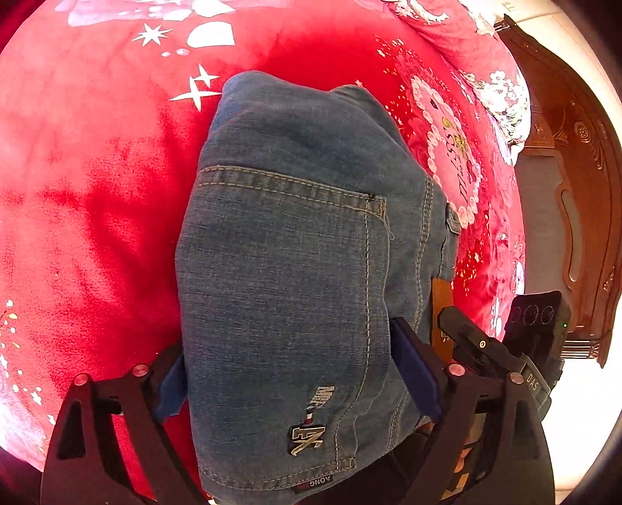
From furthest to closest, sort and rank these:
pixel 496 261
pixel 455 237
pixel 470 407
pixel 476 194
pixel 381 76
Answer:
pixel 496 261 → pixel 476 194 → pixel 381 76 → pixel 455 237 → pixel 470 407

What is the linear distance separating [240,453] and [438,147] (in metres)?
0.336

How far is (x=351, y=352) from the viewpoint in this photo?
0.294 ft

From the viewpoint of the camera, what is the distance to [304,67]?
0.473ft

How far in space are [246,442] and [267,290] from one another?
0.064m

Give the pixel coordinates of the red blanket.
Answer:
(89, 194)

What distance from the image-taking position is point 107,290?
8.1cm

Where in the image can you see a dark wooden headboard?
(575, 194)

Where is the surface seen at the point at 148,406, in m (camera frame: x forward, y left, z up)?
(0.052, 0.046, -0.047)

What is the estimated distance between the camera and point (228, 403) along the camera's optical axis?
0.236 ft

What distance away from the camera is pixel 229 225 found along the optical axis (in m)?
0.080

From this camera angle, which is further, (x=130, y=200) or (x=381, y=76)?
(x=381, y=76)

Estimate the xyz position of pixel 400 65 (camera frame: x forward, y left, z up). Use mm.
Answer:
(225, -136, 252)

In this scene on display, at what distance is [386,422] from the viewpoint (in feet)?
0.371

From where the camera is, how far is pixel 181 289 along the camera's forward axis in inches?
3.12

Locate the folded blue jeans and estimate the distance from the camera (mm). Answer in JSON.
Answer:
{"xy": [288, 253], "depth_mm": 87}

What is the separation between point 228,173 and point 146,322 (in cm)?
7.5

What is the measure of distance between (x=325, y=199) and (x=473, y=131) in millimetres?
500

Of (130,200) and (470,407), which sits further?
(130,200)

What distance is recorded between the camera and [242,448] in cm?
7.0
